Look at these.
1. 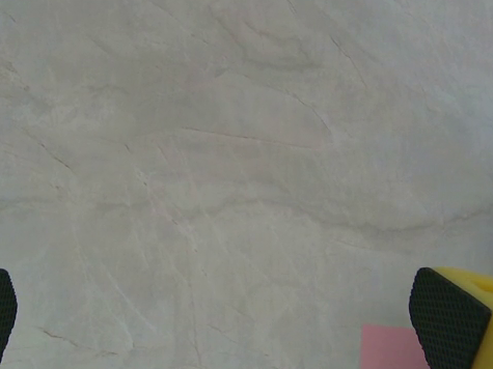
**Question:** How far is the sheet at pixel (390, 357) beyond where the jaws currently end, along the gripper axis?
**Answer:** I'd say 12 cm.

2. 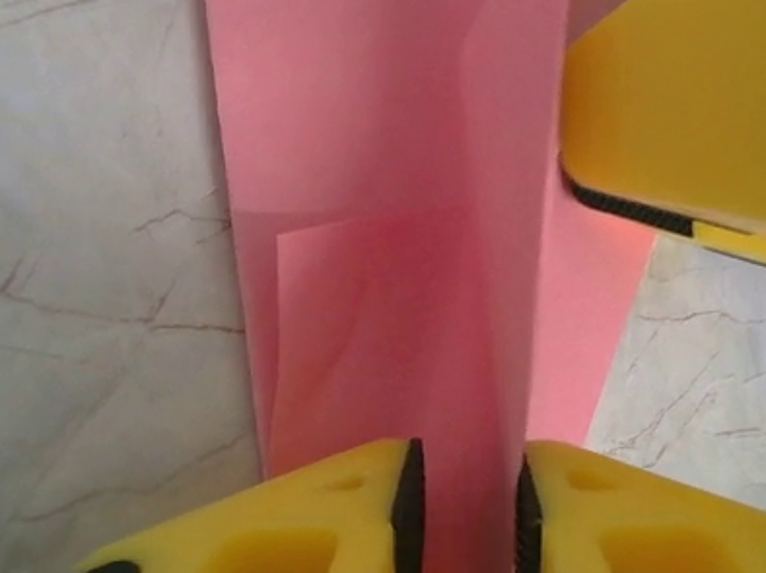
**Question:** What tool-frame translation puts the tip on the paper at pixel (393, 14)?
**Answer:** The fingertips need to go 1 cm left, 5 cm up and 4 cm forward.

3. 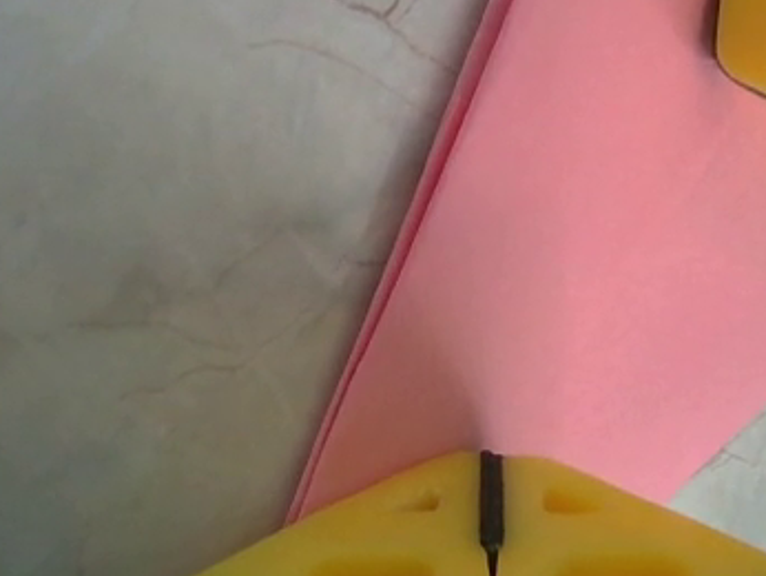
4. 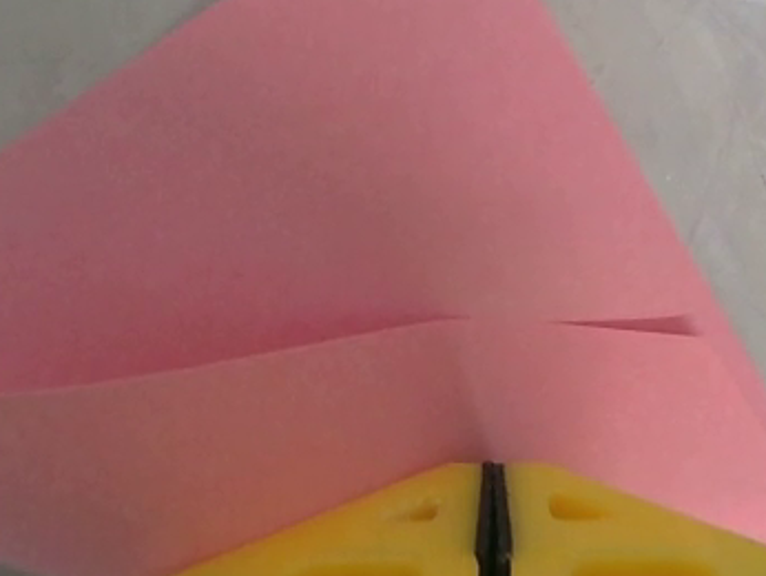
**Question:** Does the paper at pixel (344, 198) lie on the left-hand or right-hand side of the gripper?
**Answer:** That's left.

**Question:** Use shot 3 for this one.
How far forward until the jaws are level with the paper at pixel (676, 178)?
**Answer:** 3 cm from the fingertips.

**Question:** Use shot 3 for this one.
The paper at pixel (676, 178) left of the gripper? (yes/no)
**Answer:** No.

